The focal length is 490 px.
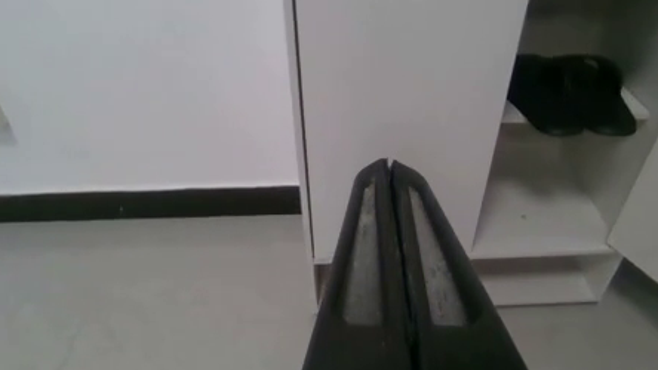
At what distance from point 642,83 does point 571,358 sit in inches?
17.20

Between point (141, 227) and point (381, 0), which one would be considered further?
point (141, 227)

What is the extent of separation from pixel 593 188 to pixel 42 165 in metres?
0.996

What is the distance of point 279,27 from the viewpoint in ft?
2.505

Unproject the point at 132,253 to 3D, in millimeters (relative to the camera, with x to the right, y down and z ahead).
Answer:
(-375, 132, 941)

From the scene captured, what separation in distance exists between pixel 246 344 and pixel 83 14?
572 millimetres

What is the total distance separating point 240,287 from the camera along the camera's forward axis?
874mm

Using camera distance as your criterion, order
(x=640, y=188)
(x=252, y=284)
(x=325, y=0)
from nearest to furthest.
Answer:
(x=325, y=0) < (x=640, y=188) < (x=252, y=284)

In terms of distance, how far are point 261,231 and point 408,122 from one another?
0.487 meters

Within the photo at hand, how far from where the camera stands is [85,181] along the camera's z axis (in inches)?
37.56

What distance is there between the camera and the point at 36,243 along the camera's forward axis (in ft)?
3.187

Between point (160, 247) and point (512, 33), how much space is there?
0.734 metres

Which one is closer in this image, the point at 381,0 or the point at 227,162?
the point at 381,0

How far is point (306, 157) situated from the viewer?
59.3 centimetres

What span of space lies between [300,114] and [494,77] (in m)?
0.223

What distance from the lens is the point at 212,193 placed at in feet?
3.167

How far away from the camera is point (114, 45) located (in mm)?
788

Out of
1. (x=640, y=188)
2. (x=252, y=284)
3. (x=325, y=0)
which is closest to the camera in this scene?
(x=325, y=0)

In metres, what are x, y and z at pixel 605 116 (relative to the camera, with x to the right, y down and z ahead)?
(0.366, -0.092, 0.629)

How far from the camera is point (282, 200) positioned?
97.9 centimetres

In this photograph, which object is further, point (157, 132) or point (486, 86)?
point (157, 132)

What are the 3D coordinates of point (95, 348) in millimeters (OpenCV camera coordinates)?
(-379, 267, 796)

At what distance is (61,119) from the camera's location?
2.852 ft
